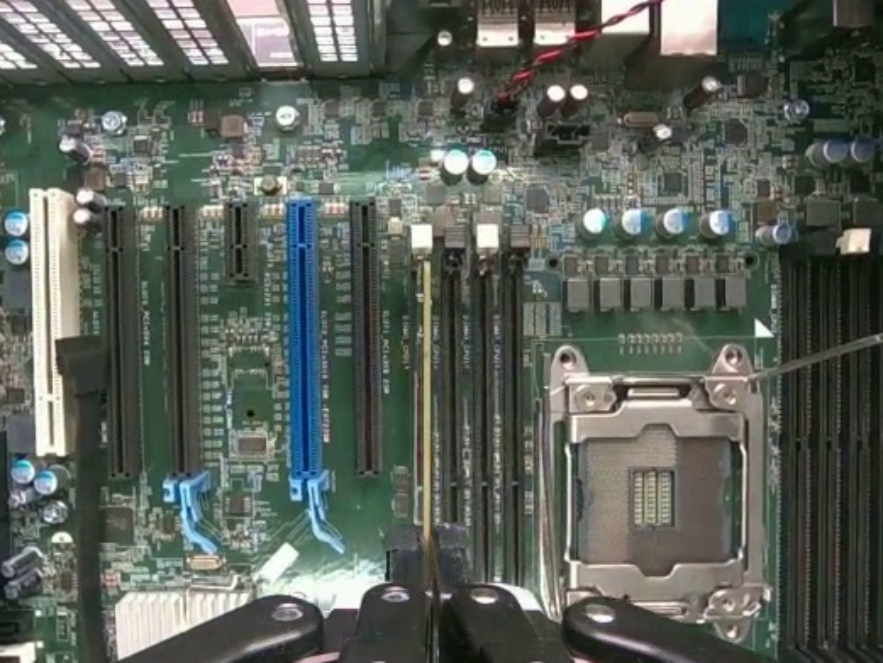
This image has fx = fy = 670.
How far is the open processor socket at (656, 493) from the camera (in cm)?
22.7
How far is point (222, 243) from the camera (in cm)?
22.5
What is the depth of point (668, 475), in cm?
22.3
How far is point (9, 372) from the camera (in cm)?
22.6
